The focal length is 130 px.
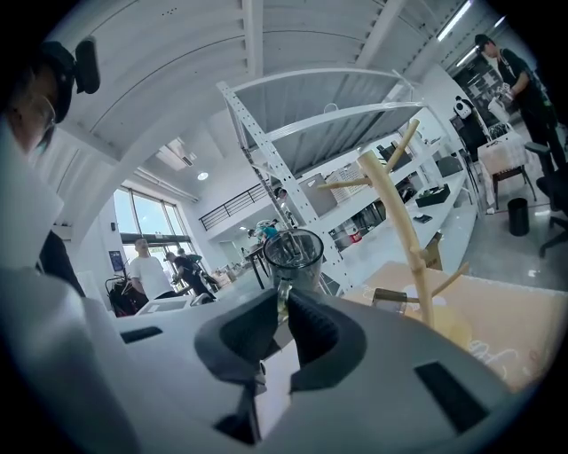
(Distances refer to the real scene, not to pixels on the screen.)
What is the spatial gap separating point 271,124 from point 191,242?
5914 millimetres

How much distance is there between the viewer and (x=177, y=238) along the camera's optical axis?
4387 mm

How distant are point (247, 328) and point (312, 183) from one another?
82.1 centimetres

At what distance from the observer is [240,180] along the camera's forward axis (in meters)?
5.88

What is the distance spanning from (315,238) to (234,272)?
5.41 meters

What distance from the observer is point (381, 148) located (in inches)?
27.81

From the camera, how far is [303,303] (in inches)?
3.18

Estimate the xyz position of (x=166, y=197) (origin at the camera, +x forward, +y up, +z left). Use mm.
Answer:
(4438, 1138, 4805)

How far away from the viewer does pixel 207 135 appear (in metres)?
3.69

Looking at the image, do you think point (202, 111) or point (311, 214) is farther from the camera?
point (202, 111)

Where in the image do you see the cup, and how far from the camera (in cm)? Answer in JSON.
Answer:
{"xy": [294, 256], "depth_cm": 12.5}

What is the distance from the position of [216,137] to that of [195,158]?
3.796 ft

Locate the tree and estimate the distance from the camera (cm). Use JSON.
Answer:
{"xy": [404, 231], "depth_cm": 12.3}

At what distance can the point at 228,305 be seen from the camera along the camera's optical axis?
0.07 meters

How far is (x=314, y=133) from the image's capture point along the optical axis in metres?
0.65

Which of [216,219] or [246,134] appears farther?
[216,219]

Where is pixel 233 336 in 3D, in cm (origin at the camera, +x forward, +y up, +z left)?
(5.8, -6.1, 2.7)

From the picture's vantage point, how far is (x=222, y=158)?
5.29 m
